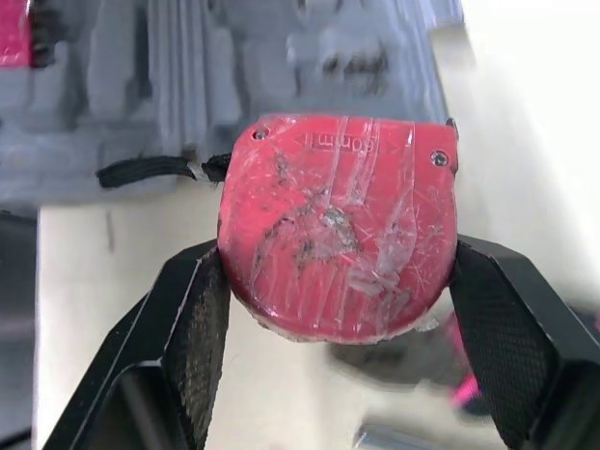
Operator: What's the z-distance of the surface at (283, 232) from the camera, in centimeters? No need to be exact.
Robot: About 9 centimeters
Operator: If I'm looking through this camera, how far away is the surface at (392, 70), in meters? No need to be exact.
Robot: About 0.20 meters
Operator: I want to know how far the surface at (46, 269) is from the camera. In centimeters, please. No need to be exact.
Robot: About 17 centimeters
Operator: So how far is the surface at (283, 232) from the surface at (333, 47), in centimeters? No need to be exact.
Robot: About 14 centimeters
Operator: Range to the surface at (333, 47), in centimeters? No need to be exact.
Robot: About 19 centimeters
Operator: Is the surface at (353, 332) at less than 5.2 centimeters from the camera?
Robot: Nope
